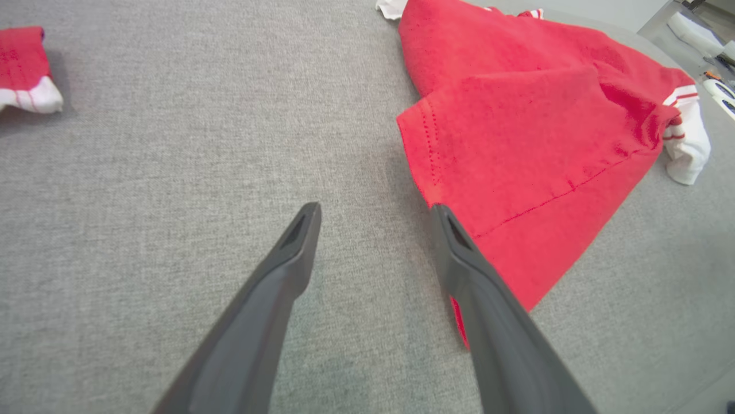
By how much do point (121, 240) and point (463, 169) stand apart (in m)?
0.16

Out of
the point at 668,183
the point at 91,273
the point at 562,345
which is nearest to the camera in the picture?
the point at 91,273

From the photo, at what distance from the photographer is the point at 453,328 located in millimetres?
138

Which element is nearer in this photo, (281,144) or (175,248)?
(175,248)

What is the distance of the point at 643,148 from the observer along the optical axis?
0.699 feet

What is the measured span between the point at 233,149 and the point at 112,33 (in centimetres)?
12.3

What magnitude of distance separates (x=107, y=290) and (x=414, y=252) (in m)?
0.14

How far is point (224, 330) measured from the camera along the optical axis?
2.37 inches

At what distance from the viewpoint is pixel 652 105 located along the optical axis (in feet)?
0.72

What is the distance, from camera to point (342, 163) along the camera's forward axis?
161 mm

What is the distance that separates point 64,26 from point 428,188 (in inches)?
9.82

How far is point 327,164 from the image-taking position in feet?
0.52

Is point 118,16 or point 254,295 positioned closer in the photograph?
point 254,295

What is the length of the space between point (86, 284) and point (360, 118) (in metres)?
0.16

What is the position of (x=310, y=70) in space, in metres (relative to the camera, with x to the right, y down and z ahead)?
(-0.038, -0.087, 0.191)

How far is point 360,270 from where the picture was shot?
138 millimetres

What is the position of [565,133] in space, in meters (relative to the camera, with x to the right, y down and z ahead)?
(0.135, -0.044, 0.188)

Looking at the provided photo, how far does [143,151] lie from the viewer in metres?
0.14

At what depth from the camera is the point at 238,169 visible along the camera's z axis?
145mm

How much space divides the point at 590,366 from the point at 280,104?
9.18 inches

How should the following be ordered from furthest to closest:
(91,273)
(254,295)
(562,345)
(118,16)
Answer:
(118,16)
(562,345)
(91,273)
(254,295)

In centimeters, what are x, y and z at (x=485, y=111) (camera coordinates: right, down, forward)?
(6.3, -4.6, 14.8)

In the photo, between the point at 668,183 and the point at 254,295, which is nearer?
the point at 254,295
